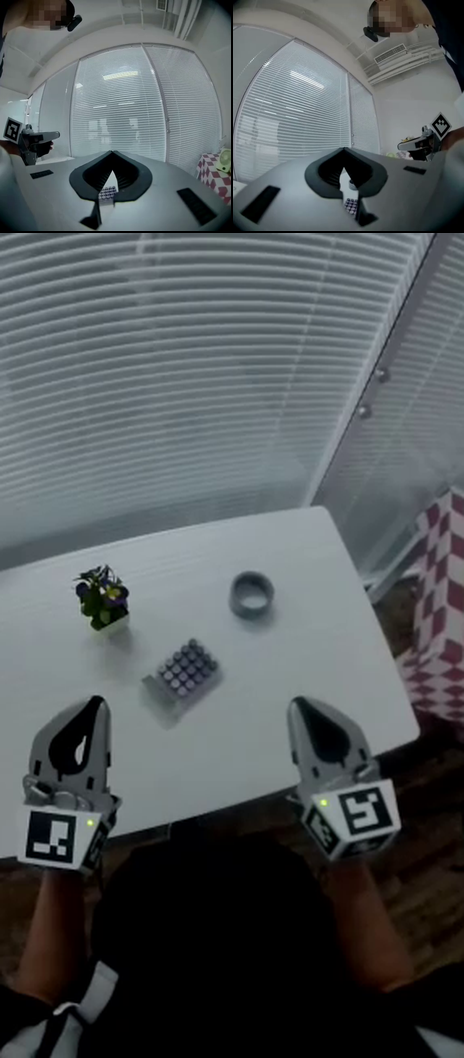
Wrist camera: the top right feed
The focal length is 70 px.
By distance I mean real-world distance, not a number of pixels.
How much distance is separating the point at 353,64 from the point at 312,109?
156.7 cm

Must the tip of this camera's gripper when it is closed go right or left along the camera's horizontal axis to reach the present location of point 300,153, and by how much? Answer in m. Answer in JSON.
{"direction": "left", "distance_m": 0.334}

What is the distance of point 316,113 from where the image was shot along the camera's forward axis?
1.823 feet

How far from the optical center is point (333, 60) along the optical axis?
90.5 cm

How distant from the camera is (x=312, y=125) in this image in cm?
50.2

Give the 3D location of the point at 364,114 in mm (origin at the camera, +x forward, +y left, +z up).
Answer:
(1246, -305, 21)

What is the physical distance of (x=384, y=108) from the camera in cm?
190.3

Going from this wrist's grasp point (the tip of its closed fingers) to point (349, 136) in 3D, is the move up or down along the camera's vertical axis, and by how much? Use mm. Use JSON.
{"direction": "down", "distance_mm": 202}

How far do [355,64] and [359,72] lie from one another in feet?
0.87

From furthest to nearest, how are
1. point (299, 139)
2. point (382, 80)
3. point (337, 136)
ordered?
point (382, 80)
point (337, 136)
point (299, 139)

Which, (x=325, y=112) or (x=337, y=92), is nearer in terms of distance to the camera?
(x=325, y=112)

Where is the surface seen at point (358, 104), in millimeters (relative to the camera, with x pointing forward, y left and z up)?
(1139, -165, 179)

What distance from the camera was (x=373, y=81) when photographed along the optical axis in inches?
74.28

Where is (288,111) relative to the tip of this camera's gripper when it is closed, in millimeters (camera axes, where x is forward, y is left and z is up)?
(270, 421, 83)

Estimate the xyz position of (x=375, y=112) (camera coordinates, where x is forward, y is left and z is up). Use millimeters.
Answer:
(1759, -727, 91)

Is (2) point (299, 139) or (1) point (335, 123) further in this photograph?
(1) point (335, 123)

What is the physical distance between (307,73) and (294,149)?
0.69 m

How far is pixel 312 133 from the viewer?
486 millimetres

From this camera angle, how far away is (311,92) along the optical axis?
0.56 meters

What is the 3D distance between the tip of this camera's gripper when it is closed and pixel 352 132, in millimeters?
766

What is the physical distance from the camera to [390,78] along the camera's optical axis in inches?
76.36

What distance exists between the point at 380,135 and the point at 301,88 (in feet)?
6.09

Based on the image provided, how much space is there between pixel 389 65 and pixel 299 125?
7.594 ft

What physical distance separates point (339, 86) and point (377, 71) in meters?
1.86

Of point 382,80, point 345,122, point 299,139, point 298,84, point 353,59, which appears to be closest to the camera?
point 299,139

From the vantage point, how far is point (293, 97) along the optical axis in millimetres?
422

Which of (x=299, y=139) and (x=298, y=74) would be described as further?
(x=298, y=74)
